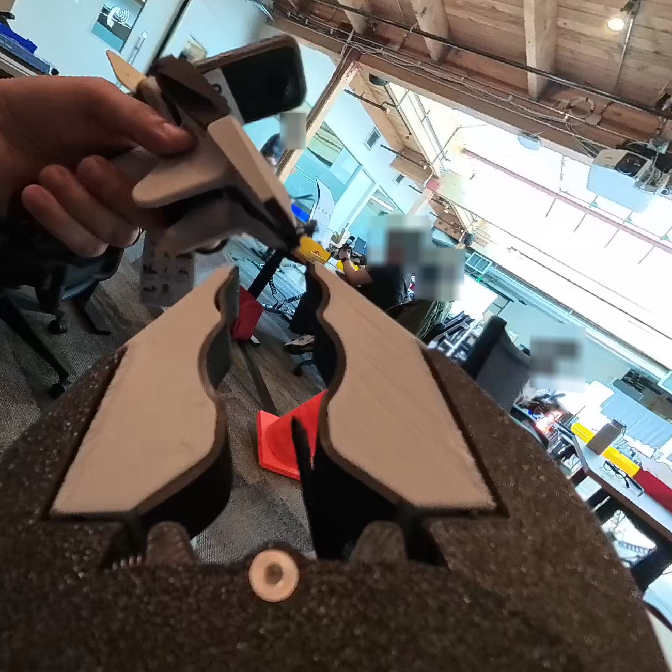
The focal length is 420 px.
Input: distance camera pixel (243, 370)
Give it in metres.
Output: 2.43 m
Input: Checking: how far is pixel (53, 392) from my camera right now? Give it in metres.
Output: 1.26 m
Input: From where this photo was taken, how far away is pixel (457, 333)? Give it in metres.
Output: 4.31 m
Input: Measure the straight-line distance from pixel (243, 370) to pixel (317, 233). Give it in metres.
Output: 1.37 m
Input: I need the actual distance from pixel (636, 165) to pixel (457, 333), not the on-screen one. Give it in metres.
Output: 1.93 m
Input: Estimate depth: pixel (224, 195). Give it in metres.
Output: 0.21 m
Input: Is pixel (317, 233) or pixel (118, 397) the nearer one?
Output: pixel (118, 397)
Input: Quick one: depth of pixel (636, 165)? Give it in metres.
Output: 3.61 m
